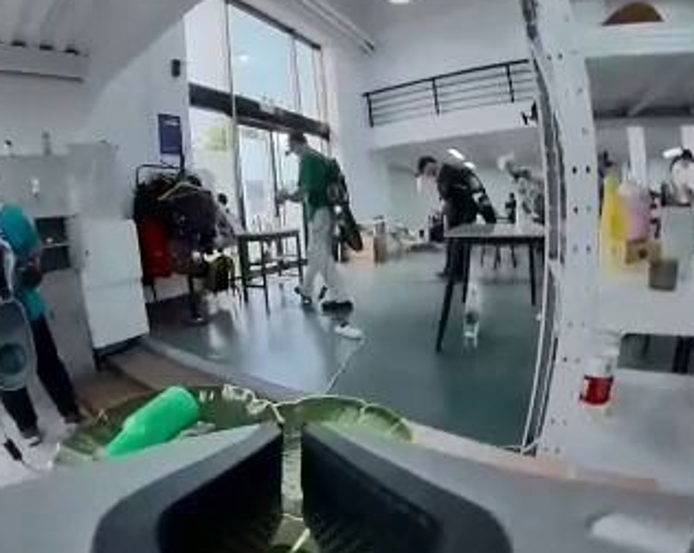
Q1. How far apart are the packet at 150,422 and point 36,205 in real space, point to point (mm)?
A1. Approximately 2666 mm

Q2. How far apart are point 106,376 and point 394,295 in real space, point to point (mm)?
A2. Approximately 2874 mm

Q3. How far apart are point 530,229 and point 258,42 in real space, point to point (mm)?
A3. Approximately 5153 mm

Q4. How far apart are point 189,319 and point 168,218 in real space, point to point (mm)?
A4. Approximately 994 mm

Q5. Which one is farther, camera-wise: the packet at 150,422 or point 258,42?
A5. Point 258,42

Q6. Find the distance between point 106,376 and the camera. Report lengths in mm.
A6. Approximately 2104 mm

